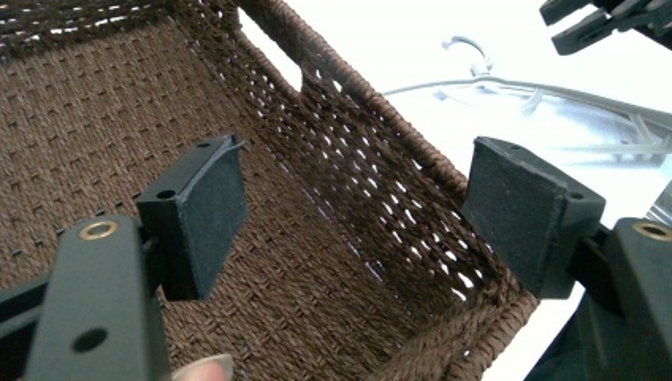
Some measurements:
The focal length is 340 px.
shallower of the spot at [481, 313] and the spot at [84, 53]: spot at [481, 313]
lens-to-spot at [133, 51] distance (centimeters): 30.5
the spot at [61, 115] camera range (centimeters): 25.8
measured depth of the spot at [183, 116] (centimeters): 27.7
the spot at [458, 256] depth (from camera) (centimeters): 15.7
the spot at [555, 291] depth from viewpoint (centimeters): 8.4
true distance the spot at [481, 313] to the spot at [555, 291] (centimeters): 5.2
